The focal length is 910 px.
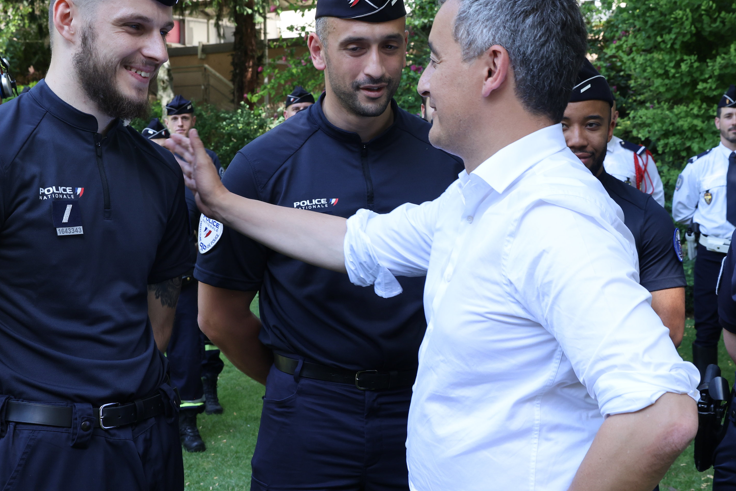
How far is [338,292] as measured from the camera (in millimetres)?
2846

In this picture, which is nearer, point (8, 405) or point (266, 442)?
point (8, 405)

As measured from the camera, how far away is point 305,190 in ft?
9.82

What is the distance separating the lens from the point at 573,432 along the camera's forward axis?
1746mm

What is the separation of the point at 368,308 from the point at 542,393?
45.7 inches

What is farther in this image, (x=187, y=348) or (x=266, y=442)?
(x=187, y=348)

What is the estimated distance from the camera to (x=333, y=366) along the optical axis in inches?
112

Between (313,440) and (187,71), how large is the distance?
78.4 feet

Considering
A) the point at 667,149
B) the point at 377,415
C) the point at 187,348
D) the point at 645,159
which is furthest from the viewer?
the point at 667,149

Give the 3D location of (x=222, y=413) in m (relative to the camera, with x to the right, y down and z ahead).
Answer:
(-1.21, 1.41, 7.65)

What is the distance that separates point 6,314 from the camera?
7.65 ft

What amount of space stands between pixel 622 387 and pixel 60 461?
1.45 meters

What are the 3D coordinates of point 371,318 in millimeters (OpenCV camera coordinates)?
(13, 227, 2829)

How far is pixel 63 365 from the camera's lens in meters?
2.33

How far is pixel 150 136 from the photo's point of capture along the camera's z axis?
545 centimetres

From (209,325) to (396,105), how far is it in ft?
3.30

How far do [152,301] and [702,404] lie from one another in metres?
1.98

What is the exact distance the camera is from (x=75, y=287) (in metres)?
2.36

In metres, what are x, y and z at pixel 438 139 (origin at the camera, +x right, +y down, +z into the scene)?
(0.15, -0.23, 1.98)

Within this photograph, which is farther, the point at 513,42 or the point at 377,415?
the point at 377,415

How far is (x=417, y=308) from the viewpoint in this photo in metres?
2.84

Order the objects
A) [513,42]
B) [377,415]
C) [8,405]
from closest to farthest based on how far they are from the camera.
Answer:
1. [513,42]
2. [8,405]
3. [377,415]

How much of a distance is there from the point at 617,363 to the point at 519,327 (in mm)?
240
